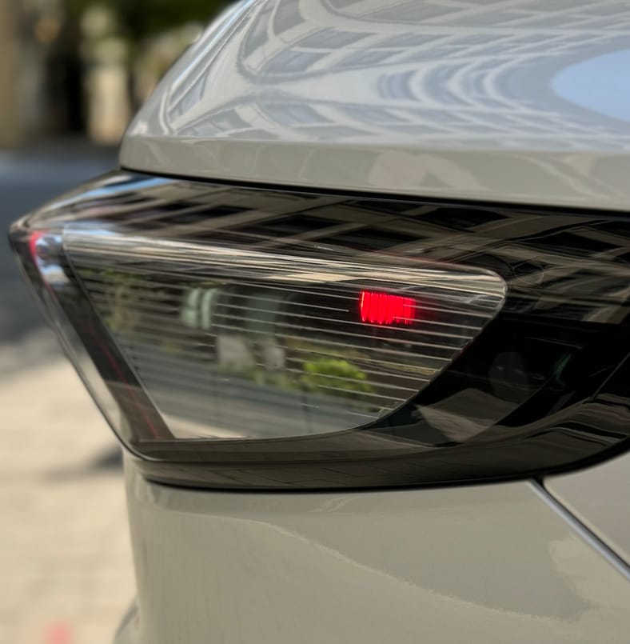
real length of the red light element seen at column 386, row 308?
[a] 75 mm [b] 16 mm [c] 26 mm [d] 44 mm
c
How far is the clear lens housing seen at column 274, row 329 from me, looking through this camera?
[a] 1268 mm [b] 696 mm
b
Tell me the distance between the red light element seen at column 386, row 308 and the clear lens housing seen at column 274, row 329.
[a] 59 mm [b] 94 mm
a
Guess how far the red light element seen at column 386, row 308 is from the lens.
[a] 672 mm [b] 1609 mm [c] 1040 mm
a
